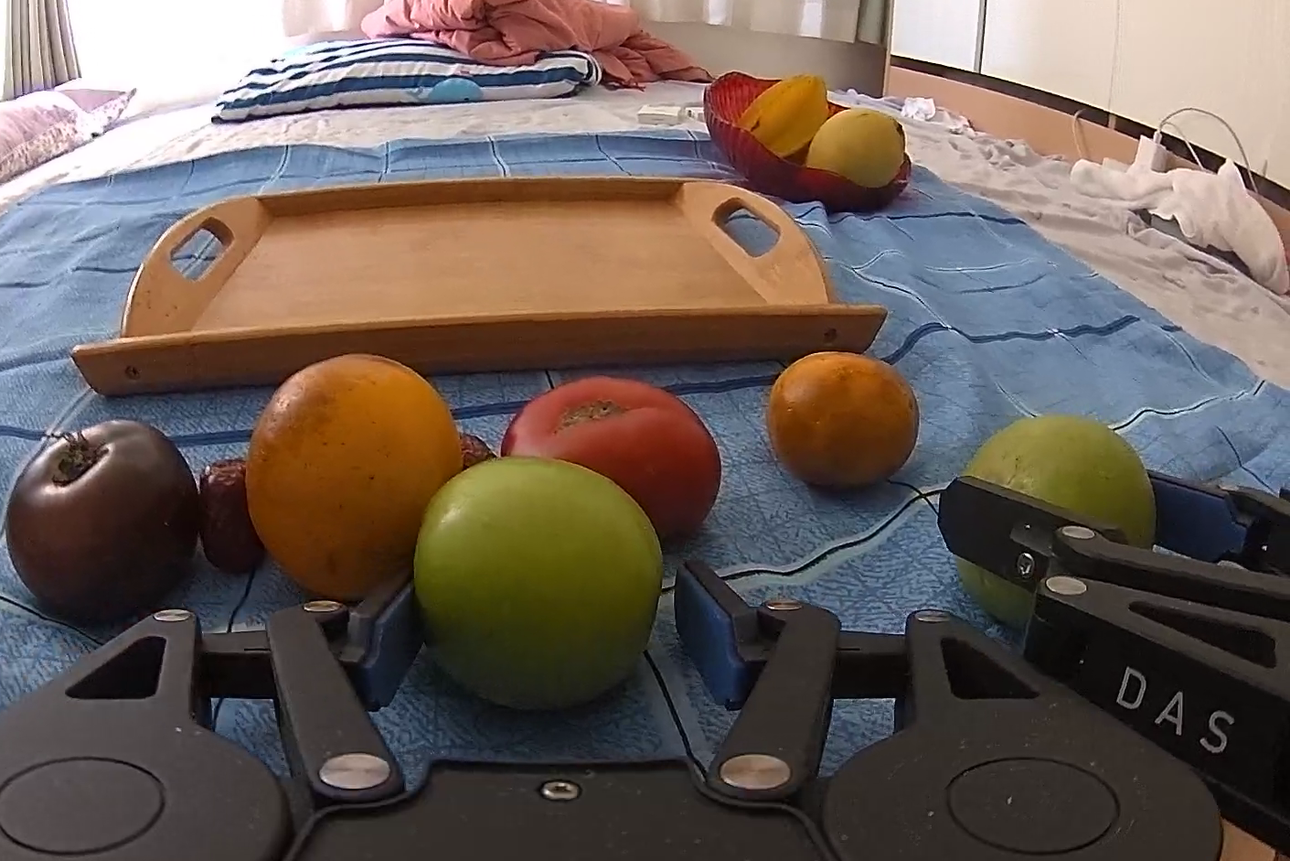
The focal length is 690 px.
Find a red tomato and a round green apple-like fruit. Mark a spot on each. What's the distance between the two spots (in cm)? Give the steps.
Red tomato: at (618, 446), depth ≈ 18.9 cm
Round green apple-like fruit: at (534, 578), depth ≈ 13.4 cm
Gap in the image plane ≈ 3.2 cm
Depth gap = 18.9 − 13.4 = 5.5 cm
Total distance = √(gap in the image plane² + depth gap²) = √(3.2² + 5.5²) = 6.4 cm
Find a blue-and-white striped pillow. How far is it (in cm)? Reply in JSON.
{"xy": [415, 80], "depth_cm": 107.3}
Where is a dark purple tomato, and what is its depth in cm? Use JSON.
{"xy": [100, 519], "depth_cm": 15.1}
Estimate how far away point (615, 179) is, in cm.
49.3
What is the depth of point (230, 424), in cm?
25.2
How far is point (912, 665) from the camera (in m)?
0.078
